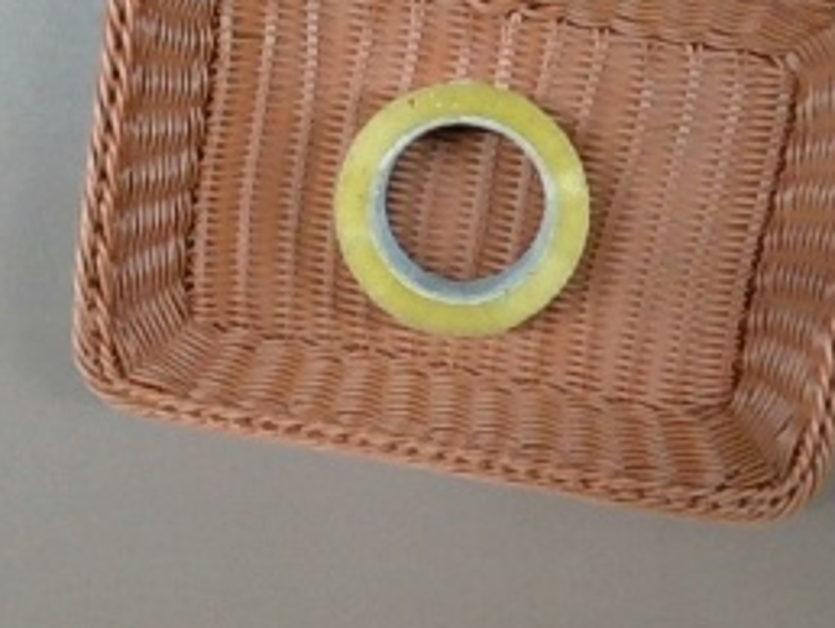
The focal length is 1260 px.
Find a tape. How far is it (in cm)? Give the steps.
Position in the image: (422, 299)
Edge pixels: (334, 208), (587, 208)
Apparent span = 587 - 334 = 253 px
True span ≈ 11.6 cm
Distance = focal length · true span / apparent span = 1260 · 11.6 / 253 = 57.8 cm
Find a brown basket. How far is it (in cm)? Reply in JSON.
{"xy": [726, 85], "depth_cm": 59.0}
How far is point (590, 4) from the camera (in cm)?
57.4
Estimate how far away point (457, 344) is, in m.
0.618
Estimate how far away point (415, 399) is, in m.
0.598
